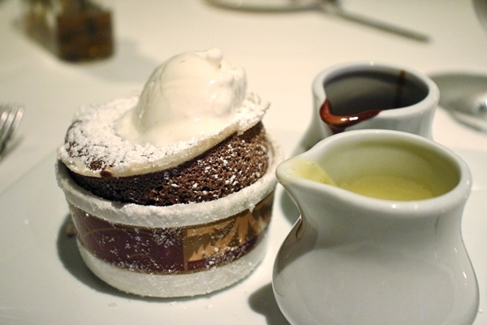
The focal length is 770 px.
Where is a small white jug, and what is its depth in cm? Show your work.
Position in the image: (370, 100)
Edge pixels: (313, 106), (438, 93)
Span in the image = √((438 - 313)² + (106 - 93)²) = 126 px
True span ≈ 5.6 cm
Distance from the camera = focal length · true span / span in the image = 770 · 5.6 / 126 = 34.2 cm
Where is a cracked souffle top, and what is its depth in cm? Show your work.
Position in the image: (173, 136)
Edge pixels: (64, 164), (265, 110)
Span in the image = √((265 - 64)² + (164 - 110)²) = 208 px
True span ≈ 8.1 cm
Distance from the camera = focal length · true span / span in the image = 770 · 8.1 / 208 = 30.0 cm
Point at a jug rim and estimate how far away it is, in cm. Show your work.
Position in the image: (380, 202)
Edge pixels: (281, 163), (471, 183)
Span in the image = √((471 - 281)² + (183 - 163)²) = 191 px
True span ≈ 6.3 cm
Distance from the camera = focal length · true span / span in the image = 770 · 6.3 / 191 = 25.4 cm
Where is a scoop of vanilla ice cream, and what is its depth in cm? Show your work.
Position in the image: (185, 99)
Edge pixels: (118, 135), (242, 68)
Span in the image = √((242 - 118)² + (135 - 68)²) = 141 px
True span ≈ 5.5 cm
Distance from the camera = focal length · true span / span in the image = 770 · 5.5 / 141 = 30.0 cm
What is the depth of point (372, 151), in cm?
28.9
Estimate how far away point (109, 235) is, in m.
0.30
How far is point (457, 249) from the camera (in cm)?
26.4
